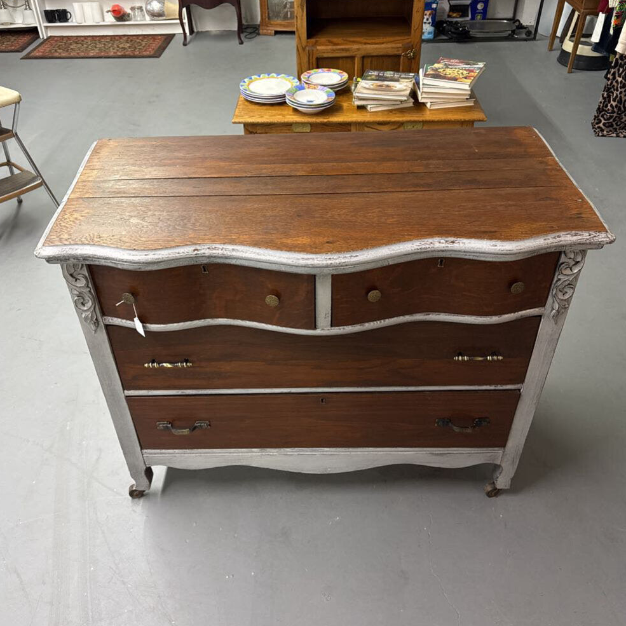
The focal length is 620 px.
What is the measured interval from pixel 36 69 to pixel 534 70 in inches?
165

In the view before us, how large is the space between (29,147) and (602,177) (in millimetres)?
3615

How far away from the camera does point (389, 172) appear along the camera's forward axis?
1.66 m

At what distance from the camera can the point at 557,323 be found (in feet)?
5.00

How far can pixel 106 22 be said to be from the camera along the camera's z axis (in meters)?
6.00

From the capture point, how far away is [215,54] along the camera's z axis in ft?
18.3

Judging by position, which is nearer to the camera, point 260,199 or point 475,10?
point 260,199

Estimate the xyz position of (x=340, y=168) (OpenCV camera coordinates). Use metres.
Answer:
(0.07, -0.39, 1.68)

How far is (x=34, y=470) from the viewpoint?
2040 mm

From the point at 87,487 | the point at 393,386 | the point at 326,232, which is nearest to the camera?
the point at 326,232

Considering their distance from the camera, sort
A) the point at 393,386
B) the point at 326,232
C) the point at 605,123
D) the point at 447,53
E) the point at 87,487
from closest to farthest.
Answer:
the point at 326,232, the point at 393,386, the point at 87,487, the point at 605,123, the point at 447,53

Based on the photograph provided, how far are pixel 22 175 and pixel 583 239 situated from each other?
2.86 metres

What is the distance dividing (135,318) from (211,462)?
0.59 m

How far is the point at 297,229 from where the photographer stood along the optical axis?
1416 mm

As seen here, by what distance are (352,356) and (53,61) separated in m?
5.16

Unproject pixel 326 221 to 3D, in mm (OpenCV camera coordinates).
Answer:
(33, -214, 1446)

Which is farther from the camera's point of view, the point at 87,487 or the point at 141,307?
the point at 87,487

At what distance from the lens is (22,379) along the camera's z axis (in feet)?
7.82

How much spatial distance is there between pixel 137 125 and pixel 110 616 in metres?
3.47

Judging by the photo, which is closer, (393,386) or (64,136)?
(393,386)

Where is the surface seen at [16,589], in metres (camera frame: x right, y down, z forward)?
(-0.83, 0.77, 1.71)

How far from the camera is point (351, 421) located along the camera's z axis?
5.73 ft

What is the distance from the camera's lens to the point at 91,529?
6.13 feet
